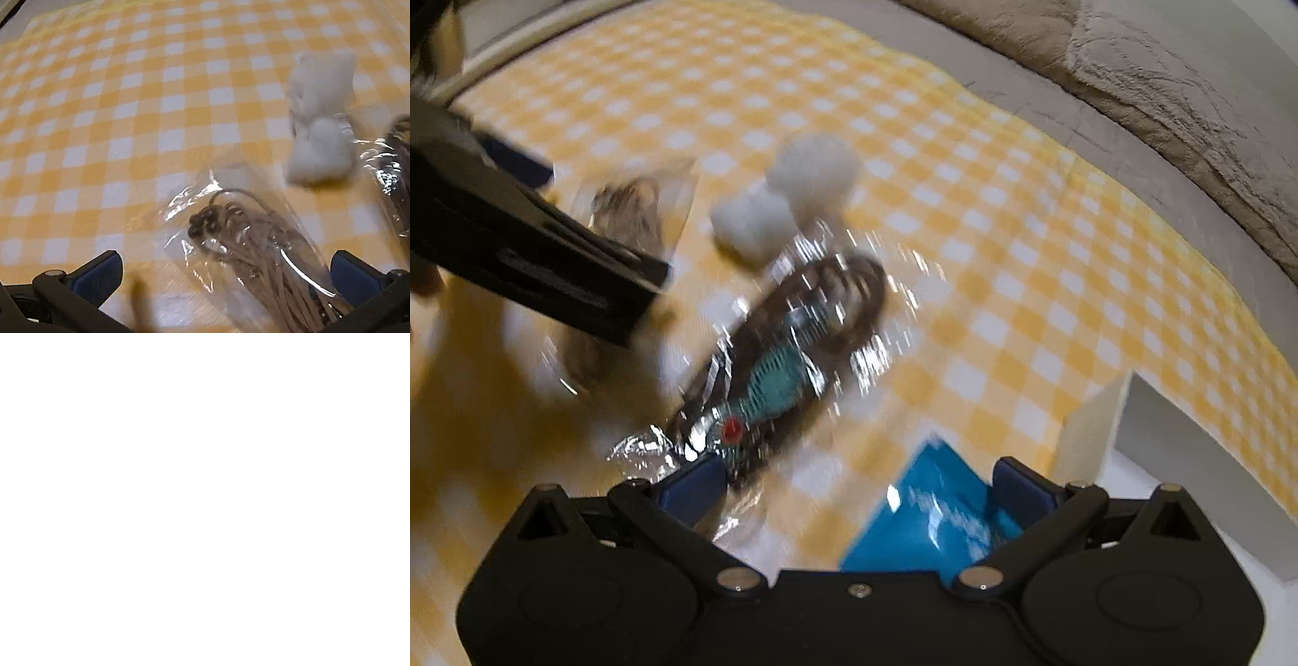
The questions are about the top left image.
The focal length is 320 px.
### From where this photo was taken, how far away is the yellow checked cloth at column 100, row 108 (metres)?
0.243 m

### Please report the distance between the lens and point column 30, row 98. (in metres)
0.270 m

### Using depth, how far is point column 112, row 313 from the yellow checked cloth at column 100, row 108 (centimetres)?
16.1 cm

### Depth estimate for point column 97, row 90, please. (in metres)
0.257 m

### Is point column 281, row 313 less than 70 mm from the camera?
no

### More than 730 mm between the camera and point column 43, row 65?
no

